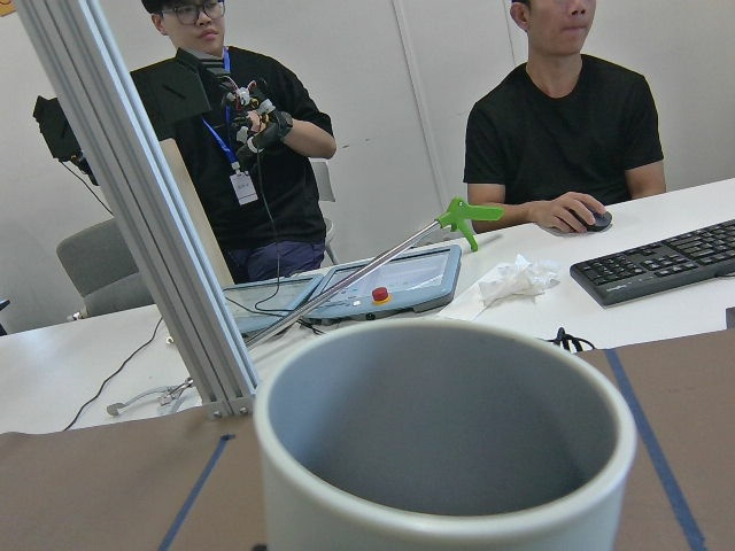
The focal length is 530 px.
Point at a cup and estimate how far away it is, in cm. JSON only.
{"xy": [415, 435], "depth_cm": 15.9}
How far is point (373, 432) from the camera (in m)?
0.158
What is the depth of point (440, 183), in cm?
240.5
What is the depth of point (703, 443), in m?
0.390
